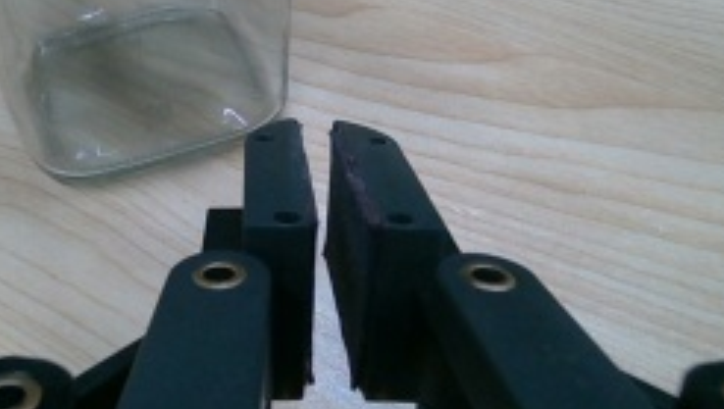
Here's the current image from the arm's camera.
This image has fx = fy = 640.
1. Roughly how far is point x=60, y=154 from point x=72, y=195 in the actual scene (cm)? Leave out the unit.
1.1
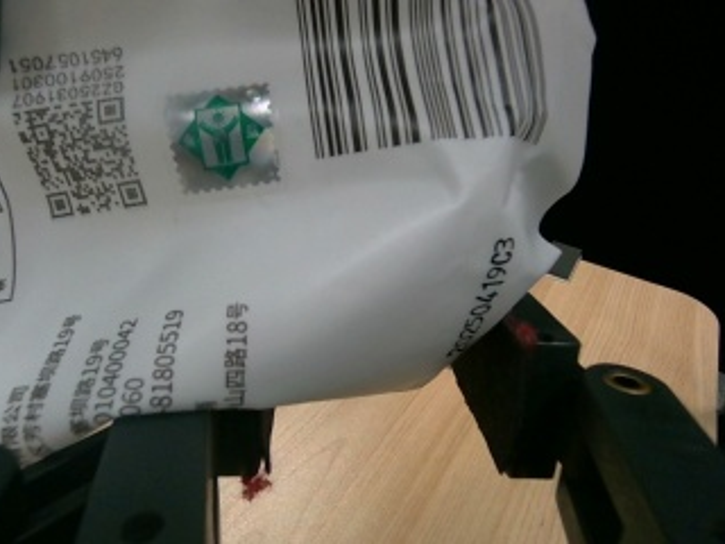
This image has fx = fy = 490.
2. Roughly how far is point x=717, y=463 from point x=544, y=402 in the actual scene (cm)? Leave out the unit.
2.1
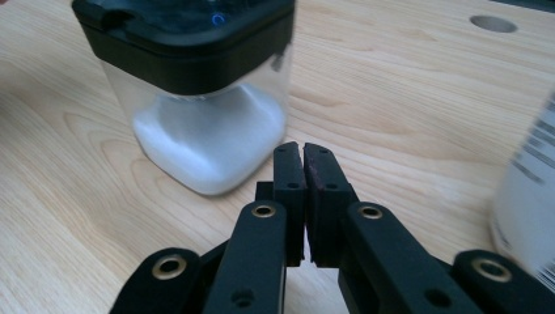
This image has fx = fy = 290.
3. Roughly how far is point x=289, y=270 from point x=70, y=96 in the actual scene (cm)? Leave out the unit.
20.3
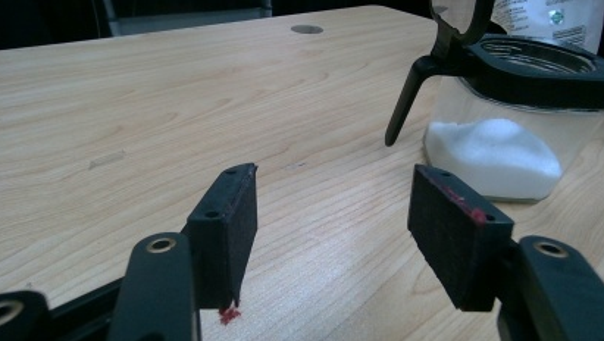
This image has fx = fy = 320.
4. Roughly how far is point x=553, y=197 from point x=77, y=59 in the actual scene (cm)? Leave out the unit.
45.3
